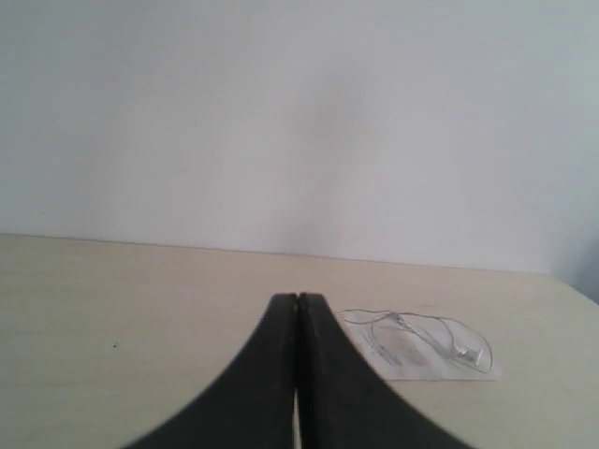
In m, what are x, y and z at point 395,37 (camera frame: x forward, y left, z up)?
(0.694, -0.146, 0.248)

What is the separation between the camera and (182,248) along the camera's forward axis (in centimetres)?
71.4

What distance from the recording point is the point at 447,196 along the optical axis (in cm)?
86.0

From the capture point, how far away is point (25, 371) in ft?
1.36

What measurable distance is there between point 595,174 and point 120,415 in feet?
3.24

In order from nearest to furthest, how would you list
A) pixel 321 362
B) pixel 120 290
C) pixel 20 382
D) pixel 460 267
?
pixel 321 362
pixel 20 382
pixel 120 290
pixel 460 267

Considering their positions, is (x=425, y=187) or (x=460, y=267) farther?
(x=460, y=267)

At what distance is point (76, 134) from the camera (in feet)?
1.93

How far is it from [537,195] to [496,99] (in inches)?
9.94

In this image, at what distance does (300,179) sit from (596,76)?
59.6cm

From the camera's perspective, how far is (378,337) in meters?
0.62

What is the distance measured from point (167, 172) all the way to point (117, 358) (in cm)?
27.5

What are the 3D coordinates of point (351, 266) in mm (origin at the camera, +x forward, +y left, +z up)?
(820, -95, -111)

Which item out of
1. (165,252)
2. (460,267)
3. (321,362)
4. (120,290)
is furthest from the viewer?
(460,267)

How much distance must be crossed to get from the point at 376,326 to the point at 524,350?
23.7cm

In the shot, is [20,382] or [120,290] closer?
[20,382]

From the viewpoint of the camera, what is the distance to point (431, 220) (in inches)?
34.23

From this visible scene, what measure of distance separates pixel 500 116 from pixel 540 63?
109 mm

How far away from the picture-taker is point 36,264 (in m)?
0.58

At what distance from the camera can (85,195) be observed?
62.5cm

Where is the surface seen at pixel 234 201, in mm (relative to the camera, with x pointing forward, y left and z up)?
(711, 98, 3)

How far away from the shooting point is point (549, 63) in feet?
2.67

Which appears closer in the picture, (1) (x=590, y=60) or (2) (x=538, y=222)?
(1) (x=590, y=60)
